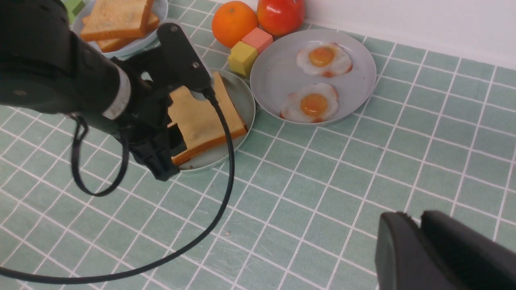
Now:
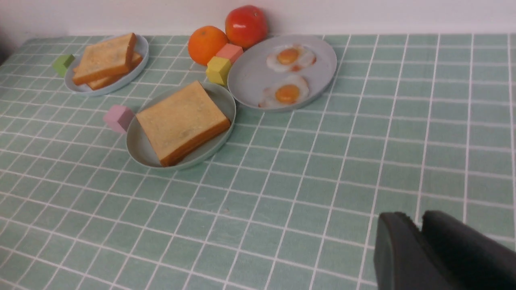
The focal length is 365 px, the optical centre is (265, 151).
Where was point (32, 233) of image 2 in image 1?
[21, 210]
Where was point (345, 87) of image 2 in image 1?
[378, 111]
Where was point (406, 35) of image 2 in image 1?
[458, 59]
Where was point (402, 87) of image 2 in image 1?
[442, 125]
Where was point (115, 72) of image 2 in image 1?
[128, 35]
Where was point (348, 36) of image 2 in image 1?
[393, 45]
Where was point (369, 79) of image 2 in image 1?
[407, 106]
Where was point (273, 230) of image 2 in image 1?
[273, 270]
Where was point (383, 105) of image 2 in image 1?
[417, 144]
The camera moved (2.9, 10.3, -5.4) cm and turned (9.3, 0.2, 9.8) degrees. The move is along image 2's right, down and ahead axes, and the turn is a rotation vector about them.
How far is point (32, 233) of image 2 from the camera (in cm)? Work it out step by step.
Match in image 1: (21, 210)
Lens distortion: small
With the camera's turn undone = (21, 210) rotated by (-9.3, -0.2, -9.8) degrees = (26, 317)
Parallax in y = 317 - 233 = 84 px
Pixels from centre = 317 - 151 = 166 px
Depth = (focal length * move down - pixels from centre * move ahead) / parallax = (365 * 10.3 - 166 * (-5.4)) / 84 = (3759.5 - (-896.4)) / 84 = 4655.9 / 84 = 55.4 cm
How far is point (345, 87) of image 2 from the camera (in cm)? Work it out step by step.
Match in image 1: (378, 111)
Lens distortion: small
With the camera's turn undone = (378, 111) rotated by (-9.3, -0.2, -9.8) degrees = (372, 152)
Parallax in y = 152 - 87 = 65 px
Pixels from centre = 152 - 151 = 1 px
Depth = (focal length * move down - pixels from centre * move ahead) / parallax = (365 * 10.3 - 1 * (-5.4)) / 65 = (3759.5 - (-5.4)) / 65 = 3764.9 / 65 = 57.9 cm
